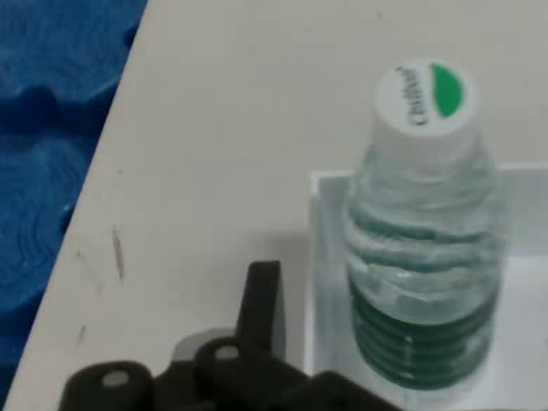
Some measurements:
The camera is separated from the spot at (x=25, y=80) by 615 mm.
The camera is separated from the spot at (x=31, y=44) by 640 mm.
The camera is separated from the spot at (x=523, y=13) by 545 mm.
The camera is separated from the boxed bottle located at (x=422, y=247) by 306 mm.
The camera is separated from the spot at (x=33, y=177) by 564 mm.
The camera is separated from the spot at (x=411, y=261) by 309 mm.
